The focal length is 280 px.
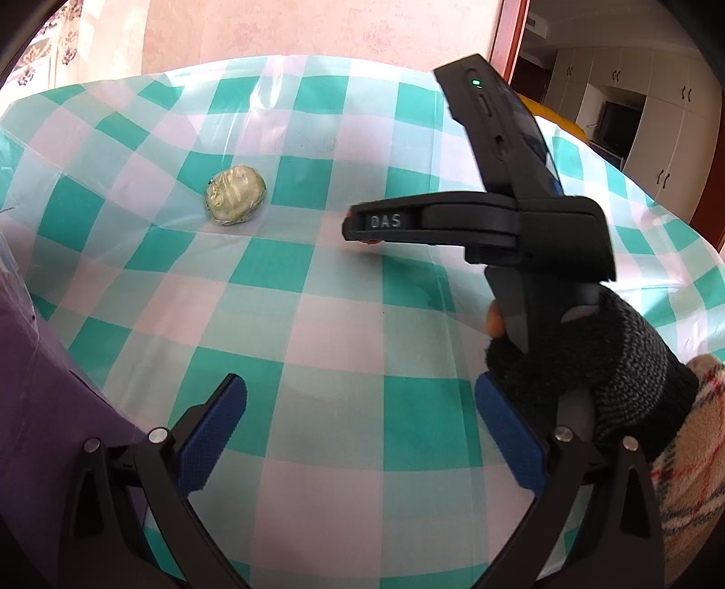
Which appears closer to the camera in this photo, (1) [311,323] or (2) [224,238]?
(1) [311,323]

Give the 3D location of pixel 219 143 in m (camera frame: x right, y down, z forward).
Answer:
(-0.161, -0.175, 0.251)

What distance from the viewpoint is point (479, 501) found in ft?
0.350

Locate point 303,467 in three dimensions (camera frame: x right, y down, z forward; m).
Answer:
(-0.027, 0.080, 0.112)

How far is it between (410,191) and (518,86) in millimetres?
4448

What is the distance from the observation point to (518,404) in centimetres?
8.1

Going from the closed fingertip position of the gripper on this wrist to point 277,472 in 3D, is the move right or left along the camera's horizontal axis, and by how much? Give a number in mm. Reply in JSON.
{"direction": "left", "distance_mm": 39}

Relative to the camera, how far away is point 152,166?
189 mm

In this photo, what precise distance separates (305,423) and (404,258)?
163 mm

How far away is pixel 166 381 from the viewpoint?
126 mm

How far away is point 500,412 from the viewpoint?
0.280 ft

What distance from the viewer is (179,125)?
0.760 feet

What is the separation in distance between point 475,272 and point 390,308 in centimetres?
10.4

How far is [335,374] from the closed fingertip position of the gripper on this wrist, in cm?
2.7

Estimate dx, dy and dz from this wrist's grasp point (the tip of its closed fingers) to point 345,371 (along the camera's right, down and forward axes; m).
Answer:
(-0.009, 0.007, 0.025)

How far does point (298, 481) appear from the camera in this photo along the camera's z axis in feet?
0.351

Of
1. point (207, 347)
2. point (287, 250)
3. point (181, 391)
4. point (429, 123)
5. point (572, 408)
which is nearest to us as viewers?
point (572, 408)

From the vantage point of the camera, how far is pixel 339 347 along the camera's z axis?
16.6 centimetres

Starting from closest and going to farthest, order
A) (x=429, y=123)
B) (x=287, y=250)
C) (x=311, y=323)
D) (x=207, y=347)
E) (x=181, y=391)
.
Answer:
(x=181, y=391) → (x=207, y=347) → (x=311, y=323) → (x=287, y=250) → (x=429, y=123)

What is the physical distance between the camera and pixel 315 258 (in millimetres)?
221

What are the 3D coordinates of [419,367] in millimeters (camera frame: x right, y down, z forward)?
(35, 42, 164)

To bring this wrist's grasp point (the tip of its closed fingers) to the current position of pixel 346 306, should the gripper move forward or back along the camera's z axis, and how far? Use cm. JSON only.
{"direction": "forward", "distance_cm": 5.9}

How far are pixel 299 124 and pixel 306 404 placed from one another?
273 mm

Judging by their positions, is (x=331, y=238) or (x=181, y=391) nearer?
(x=181, y=391)

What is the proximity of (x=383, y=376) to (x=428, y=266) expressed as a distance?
0.390ft

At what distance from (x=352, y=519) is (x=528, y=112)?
0.644ft

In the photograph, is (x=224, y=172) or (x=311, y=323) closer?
(x=311, y=323)
